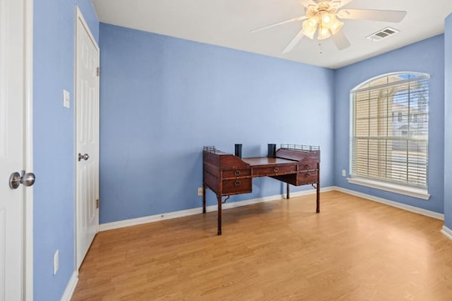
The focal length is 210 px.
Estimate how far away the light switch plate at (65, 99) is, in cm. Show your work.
Opposite edges: (66, 89), (66, 108)
Real size ≈ 12.6 cm
Apparent size = 108 − 89 = 19 px
Distance = focal length × real size / apparent size = 210 × 12.6 / 19 = 139.3 cm
